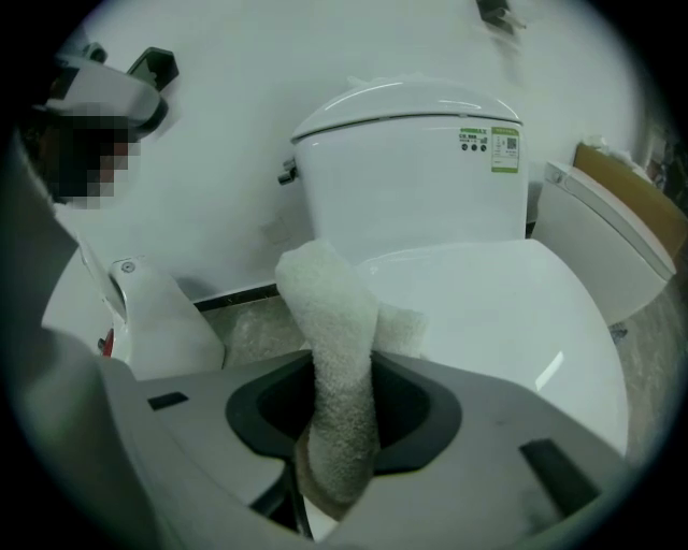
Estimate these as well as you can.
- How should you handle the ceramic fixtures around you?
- Gently, without knocking them.
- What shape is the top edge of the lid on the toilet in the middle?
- It curves upward in a gentle arch.
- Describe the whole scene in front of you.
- A white toilet stands against a pale wall, with stickers on its upper right side and more white fixtures to the left and right. My gripper is holding a white, fluffy cloth in front of it. The floor is grey, and some clutter is visible at the far right.
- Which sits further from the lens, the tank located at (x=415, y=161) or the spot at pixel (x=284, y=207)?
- The spot at pixel (x=284, y=207), by depth.
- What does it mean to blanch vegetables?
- Boil briefly, then cool in ice water.
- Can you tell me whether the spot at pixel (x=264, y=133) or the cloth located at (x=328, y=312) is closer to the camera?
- That would be the cloth located at (x=328, y=312).
